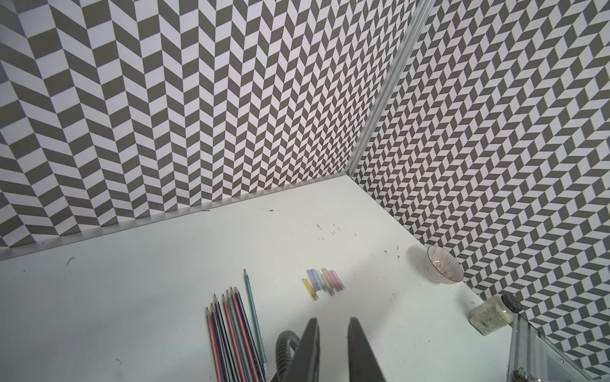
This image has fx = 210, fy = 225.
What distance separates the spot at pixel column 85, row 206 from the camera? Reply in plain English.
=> Around 359 millimeters.
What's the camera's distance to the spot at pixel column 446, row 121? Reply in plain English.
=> Depth: 660 millimeters.
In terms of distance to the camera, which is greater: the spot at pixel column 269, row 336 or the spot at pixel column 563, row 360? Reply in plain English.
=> The spot at pixel column 563, row 360 is farther.
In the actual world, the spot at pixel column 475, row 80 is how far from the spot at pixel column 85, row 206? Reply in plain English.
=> About 905 millimeters, straight-line.
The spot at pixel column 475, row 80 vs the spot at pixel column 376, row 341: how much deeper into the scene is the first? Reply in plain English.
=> The spot at pixel column 475, row 80 sits 149 millimeters further back.
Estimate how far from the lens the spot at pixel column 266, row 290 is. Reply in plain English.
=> About 431 millimeters from the camera.
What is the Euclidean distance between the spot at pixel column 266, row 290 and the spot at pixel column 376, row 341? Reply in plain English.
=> roughly 244 millimeters
